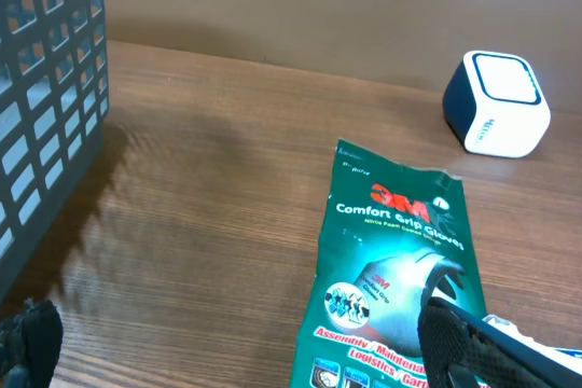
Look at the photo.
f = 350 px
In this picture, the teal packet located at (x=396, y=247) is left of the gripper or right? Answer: Right
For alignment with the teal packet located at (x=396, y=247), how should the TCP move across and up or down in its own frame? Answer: 12.3 centimetres right, 8.8 centimetres down
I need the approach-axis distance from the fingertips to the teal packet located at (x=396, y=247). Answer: Roughly 16.2 centimetres
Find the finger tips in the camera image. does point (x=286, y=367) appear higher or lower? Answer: Lower
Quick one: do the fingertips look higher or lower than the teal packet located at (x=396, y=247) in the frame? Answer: Lower
